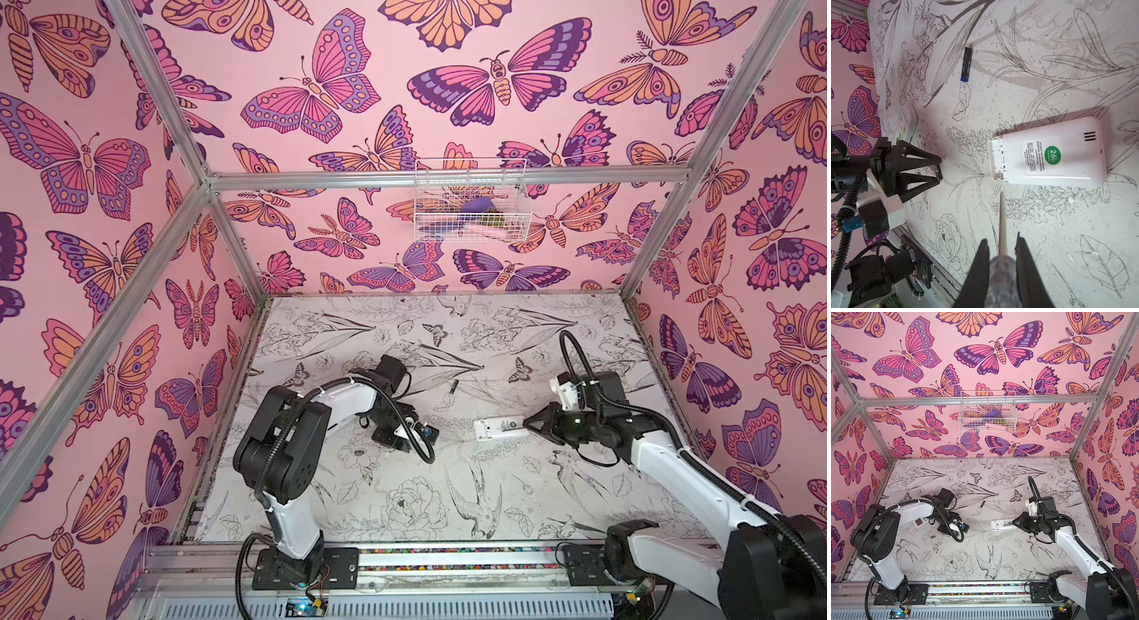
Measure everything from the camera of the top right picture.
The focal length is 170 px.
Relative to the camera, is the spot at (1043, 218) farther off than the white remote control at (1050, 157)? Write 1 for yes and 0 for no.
1

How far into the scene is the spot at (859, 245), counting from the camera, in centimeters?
71.6 cm

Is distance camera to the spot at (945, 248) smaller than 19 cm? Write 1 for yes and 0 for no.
0

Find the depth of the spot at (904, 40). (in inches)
16.6 in

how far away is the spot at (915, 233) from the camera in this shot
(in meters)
0.515 m

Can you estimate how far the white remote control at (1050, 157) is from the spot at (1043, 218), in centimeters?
7.2 cm

